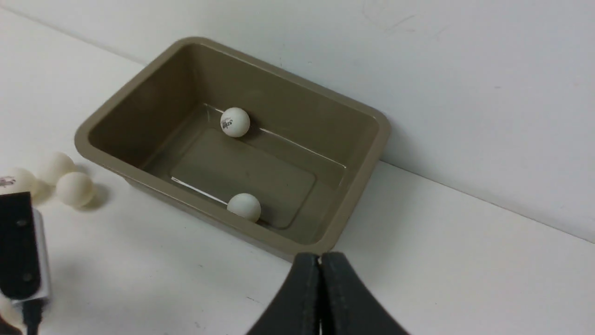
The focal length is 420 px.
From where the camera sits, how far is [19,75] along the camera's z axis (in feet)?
2.030

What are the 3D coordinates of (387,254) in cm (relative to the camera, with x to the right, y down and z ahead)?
(9.9, 9.7, 51.6)

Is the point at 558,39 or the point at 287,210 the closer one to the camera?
the point at 558,39

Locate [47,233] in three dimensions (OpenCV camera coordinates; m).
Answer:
(-0.296, 0.066, 0.483)

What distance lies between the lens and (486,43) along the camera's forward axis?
1.397 ft

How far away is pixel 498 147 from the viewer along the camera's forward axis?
1.690 feet

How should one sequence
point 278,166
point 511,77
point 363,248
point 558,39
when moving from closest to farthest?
point 558,39 < point 511,77 < point 363,248 < point 278,166

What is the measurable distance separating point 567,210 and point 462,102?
0.210m

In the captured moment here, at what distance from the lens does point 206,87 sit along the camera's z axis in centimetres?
60.5

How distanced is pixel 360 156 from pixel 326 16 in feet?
0.569

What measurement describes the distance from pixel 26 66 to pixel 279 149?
1.318 ft

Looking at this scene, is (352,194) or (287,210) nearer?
(352,194)

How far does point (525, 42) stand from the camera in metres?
0.410

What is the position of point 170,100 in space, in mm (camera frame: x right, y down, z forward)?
(-184, -101, 569)

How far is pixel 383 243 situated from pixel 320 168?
13.5 cm

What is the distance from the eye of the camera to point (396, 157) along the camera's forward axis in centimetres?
59.4

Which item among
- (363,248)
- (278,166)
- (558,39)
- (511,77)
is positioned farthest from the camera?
(278,166)

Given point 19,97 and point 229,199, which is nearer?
point 229,199

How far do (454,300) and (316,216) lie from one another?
18.9cm

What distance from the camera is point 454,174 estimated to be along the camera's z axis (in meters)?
0.575

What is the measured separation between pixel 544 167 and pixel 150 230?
0.477 metres

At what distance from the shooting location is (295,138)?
59.9cm

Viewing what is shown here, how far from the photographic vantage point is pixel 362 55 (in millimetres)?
494
